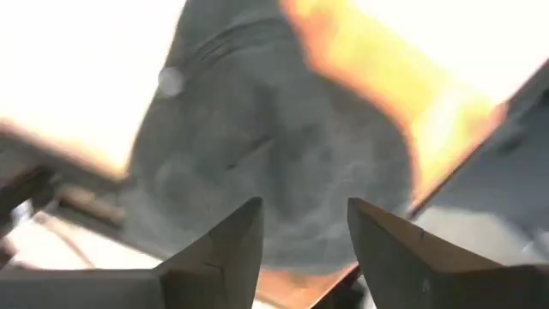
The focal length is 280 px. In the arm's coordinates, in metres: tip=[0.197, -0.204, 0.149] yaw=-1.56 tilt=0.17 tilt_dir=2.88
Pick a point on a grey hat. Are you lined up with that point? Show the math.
Grey hat: at (283, 146)
Going straight down, the gripper lands at: (296, 95)
Gap right in the image ≈ -0.010 m
Gap up in the image ≈ -0.041 m
Image right, in the arm's axes = (cos(yaw), sin(yaw)) = (cos(-1.56), sin(-1.56)) = (0.011, -1.000)
Image up, in the arm's axes = (-sin(yaw), cos(yaw)) = (1.000, 0.011)
Move = gap right × image right + gap up × image up = -0.010 × (0.011, -1.000) + (-0.041) × (1.000, 0.011) = (-0.041, 0.010) m
New position = tip + move = (0.197, -0.204) + (-0.041, 0.010) = (0.156, -0.194) m
Distance to move = √((-0.041)² + 0.010²) = 0.042 m
Lined up (within 0.02 m)? 0.042 ≥ 0.02, so no
